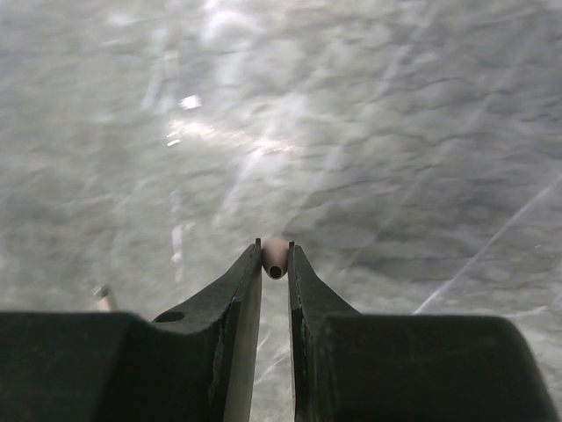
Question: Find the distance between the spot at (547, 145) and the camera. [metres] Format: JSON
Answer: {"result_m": 0.123}

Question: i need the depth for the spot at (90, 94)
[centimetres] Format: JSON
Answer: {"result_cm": 15.9}

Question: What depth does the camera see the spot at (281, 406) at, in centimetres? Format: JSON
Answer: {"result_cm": 22.3}

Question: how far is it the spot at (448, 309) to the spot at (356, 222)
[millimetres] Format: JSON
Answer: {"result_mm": 62}

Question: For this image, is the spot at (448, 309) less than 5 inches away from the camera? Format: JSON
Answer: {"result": false}

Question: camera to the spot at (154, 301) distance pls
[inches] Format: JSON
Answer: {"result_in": 8.2}

